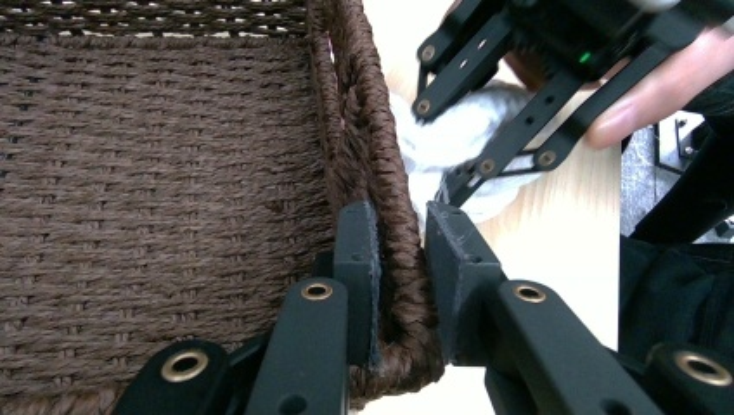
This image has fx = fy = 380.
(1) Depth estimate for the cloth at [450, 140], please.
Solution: 16 centimeters
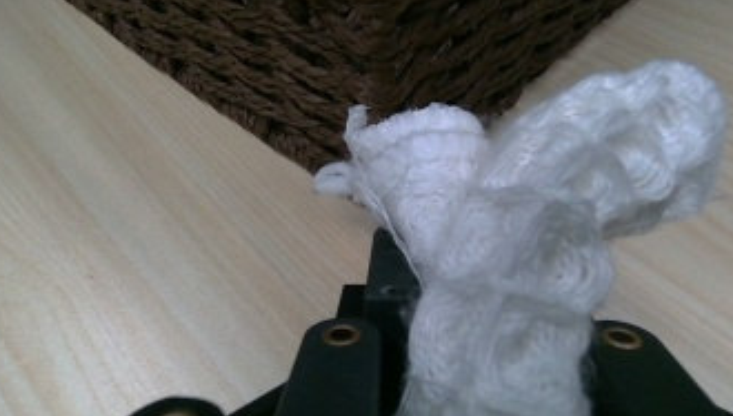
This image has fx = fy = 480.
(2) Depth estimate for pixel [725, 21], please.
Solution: 21 centimeters
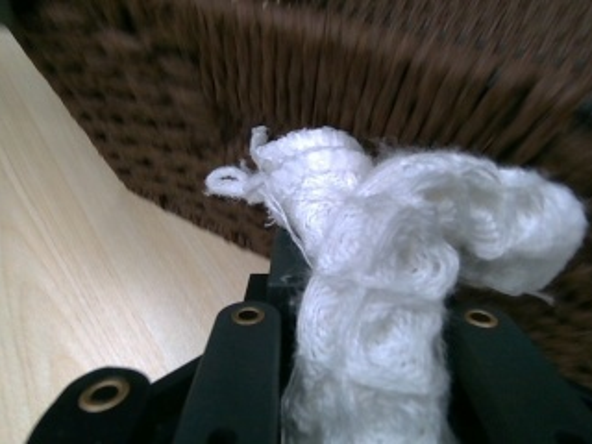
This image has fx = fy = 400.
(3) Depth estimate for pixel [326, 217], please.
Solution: 7 centimeters
